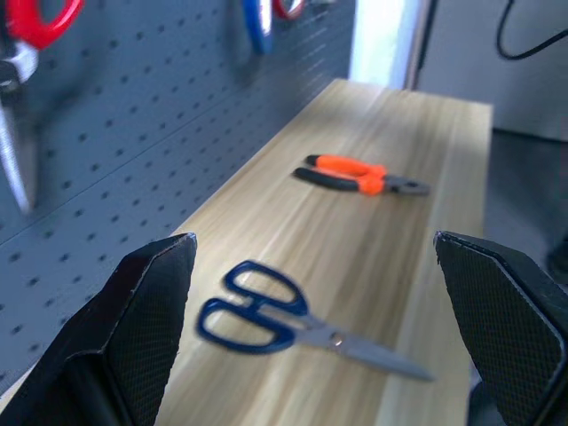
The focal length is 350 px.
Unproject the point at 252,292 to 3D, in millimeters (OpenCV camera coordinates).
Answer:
(-28, 69, 309)

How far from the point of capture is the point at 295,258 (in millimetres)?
350

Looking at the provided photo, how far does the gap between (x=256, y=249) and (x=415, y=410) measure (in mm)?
196

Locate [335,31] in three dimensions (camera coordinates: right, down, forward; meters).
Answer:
(0.094, -0.331, 0.629)

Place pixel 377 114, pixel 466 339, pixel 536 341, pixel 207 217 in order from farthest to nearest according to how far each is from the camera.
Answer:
pixel 377 114
pixel 207 217
pixel 466 339
pixel 536 341

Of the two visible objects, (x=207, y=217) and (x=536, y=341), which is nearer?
(x=536, y=341)

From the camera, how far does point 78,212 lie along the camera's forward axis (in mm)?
255

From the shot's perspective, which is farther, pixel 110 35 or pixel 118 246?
pixel 118 246

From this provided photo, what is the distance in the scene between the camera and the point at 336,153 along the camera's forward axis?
49.4 cm

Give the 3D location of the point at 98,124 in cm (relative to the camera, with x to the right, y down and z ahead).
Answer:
(-13.1, -6.3, 24.5)

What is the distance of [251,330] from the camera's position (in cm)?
28.8

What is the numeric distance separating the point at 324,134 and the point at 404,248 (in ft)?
0.795

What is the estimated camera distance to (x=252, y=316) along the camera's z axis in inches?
11.45

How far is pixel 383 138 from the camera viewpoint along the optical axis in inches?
20.71

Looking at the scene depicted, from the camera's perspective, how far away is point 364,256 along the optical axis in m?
0.351

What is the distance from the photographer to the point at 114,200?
0.281 m

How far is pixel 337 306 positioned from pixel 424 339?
0.246 ft

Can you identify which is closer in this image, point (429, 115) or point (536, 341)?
point (536, 341)

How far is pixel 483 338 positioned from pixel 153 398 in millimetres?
73

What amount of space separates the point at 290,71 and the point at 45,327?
0.429 metres

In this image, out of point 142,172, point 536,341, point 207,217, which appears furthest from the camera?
point 207,217

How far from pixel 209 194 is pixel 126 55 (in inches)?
7.55

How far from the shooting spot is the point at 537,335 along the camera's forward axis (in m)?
0.062
